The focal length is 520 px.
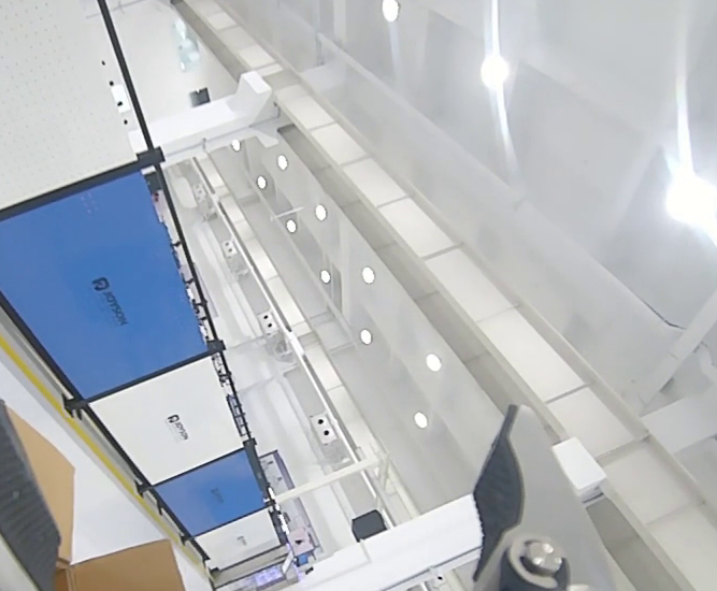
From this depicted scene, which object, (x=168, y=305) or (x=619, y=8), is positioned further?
(x=619, y=8)

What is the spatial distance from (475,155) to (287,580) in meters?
5.790

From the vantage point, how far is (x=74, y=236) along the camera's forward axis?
98.45 inches

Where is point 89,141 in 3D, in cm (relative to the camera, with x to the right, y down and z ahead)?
(-121.0, -72.0, 227.2)

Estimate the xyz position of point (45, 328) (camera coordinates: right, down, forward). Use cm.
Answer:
(-180.6, 15.9, 272.5)

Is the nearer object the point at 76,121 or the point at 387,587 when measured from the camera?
the point at 76,121

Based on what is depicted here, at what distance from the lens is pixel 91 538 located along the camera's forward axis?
8.723 ft

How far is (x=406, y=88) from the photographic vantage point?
7445mm

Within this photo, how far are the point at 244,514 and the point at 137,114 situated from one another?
14.430ft

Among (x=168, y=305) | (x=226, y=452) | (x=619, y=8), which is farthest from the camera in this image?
(x=619, y=8)

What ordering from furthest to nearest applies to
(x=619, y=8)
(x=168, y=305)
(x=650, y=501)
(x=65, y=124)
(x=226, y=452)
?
(x=650, y=501), (x=619, y=8), (x=226, y=452), (x=168, y=305), (x=65, y=124)

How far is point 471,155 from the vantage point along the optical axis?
7044mm

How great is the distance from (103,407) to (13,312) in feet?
3.525

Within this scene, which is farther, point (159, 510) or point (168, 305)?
point (159, 510)

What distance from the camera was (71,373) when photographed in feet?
9.907

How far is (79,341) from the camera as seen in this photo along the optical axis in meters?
2.902

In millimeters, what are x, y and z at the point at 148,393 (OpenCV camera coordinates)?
(-1488, 690, 3471)

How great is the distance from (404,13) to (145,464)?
20.136 ft

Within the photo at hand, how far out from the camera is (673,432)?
241.14 inches

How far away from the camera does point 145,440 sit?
3770 millimetres

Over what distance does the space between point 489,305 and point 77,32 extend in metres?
6.013

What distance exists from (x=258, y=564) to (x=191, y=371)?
362.0cm

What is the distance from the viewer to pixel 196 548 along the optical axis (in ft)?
17.447
